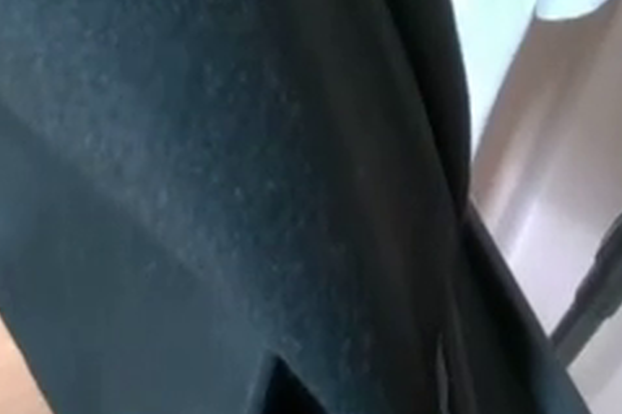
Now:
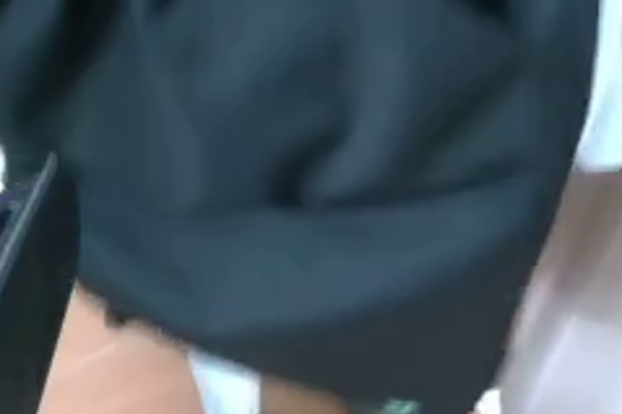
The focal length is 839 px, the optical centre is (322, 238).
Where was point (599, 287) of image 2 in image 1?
[569, 166]
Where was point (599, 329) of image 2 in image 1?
[569, 213]
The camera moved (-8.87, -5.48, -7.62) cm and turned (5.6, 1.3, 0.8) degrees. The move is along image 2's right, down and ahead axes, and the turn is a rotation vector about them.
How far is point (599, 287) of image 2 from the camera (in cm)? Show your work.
Same point in image 1: (569, 166)
Lens distortion: small
With the camera's turn undone = (569, 166) rotated by (-5.6, -1.3, -0.8) degrees = (547, 245)
Shift in x = 547 - 599 = -52 px
Pixels from centre = 547 - 322 = 225 px
Depth = (focal length * move right - pixels from centre * move ahead) / shift = (839 * (-8.87) - 225 * (-7.62)) / (-52) = (-7441.93 - (-1714.5)) / (-52) = -5727.43 / (-52) = 110.1 cm
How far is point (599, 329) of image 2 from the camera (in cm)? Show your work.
Same point in image 1: (569, 213)
Lens distortion: small
With the camera's turn undone = (569, 213) rotated by (-5.6, -1.3, -0.8) degrees = (549, 292)
Shift in x = 549 - 599 = -50 px
Pixels from centre = 549 - 322 = 227 px
Depth = (focal length * move right - pixels from centre * move ahead) / shift = (839 * (-8.87) - 227 * (-7.62)) / (-50) = (-7441.93 - (-1729.74)) / (-50) = -5712.19 / (-50) = 114.2 cm
